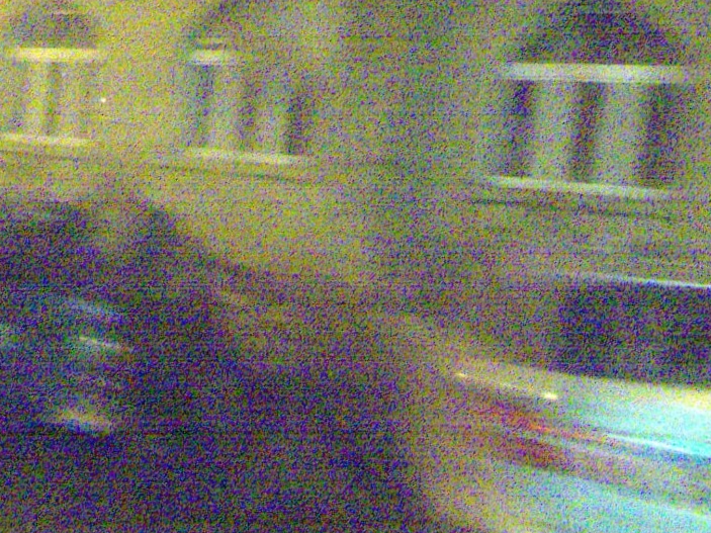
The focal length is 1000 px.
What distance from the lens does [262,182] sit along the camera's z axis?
11.4 meters

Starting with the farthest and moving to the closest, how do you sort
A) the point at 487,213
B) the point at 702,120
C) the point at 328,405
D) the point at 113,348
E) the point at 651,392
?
the point at 487,213, the point at 702,120, the point at 328,405, the point at 113,348, the point at 651,392

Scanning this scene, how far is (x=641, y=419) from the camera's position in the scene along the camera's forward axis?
3521mm

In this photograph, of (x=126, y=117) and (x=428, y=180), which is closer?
(x=428, y=180)

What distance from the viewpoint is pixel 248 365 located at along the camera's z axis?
8929mm

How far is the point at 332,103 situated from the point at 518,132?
2043 millimetres

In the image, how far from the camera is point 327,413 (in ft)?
25.3

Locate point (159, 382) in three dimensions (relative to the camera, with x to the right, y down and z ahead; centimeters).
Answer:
(-121, 69, 606)

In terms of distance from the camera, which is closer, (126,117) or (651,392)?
(651,392)

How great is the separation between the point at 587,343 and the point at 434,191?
7315 millimetres

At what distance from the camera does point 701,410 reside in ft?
11.6

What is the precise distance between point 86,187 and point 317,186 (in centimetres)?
345

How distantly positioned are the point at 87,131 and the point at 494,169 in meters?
5.65

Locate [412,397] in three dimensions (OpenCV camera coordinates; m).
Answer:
(0.26, 0.61, 4.83)

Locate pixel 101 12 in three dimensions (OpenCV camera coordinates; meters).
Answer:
(-3.32, -3.19, 12.74)

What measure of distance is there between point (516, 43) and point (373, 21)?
1.54 metres

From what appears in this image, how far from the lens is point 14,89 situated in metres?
14.1

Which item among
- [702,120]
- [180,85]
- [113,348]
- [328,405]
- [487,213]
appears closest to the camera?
[113,348]

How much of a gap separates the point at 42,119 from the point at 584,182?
7.54m

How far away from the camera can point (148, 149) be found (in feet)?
40.3

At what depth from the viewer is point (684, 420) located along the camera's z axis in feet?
11.5

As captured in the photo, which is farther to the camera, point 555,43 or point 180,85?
point 180,85

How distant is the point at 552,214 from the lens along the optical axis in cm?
923
